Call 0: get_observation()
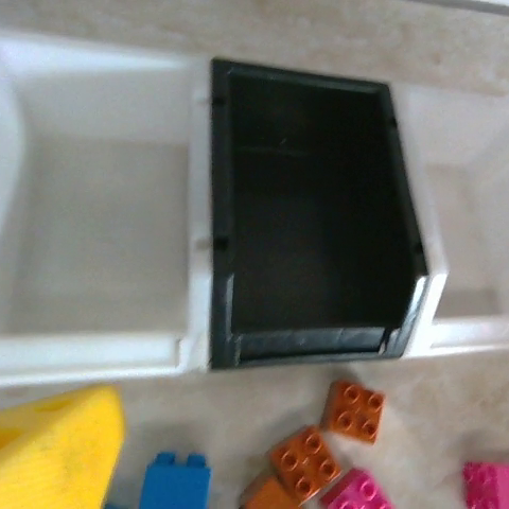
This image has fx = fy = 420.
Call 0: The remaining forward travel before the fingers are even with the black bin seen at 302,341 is 13 cm.
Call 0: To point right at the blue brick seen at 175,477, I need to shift 7 cm left and 12 cm down.
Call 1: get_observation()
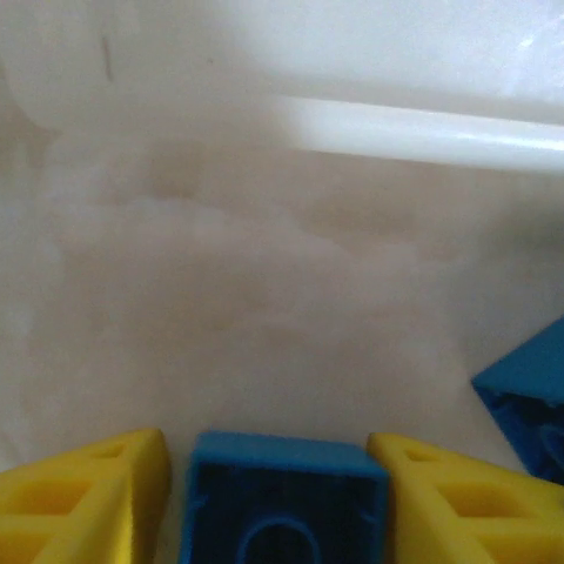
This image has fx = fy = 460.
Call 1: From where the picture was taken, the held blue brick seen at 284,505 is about 9 cm away.
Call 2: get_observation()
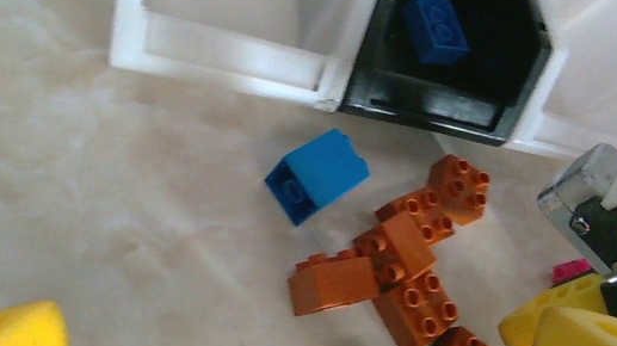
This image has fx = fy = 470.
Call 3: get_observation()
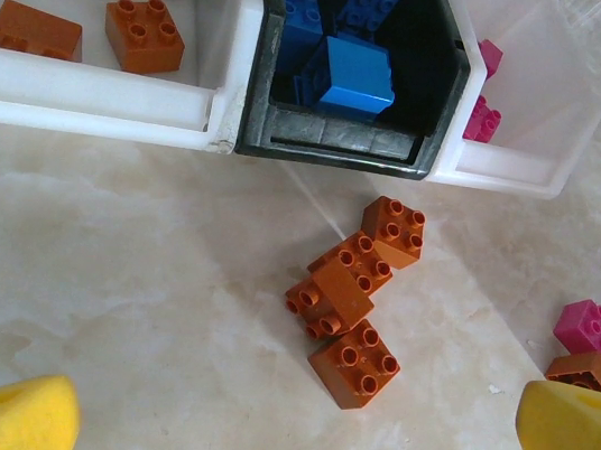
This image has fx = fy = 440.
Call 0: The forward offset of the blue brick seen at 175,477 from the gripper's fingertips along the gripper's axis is 7 cm.
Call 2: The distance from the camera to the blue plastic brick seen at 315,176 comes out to 23 cm.
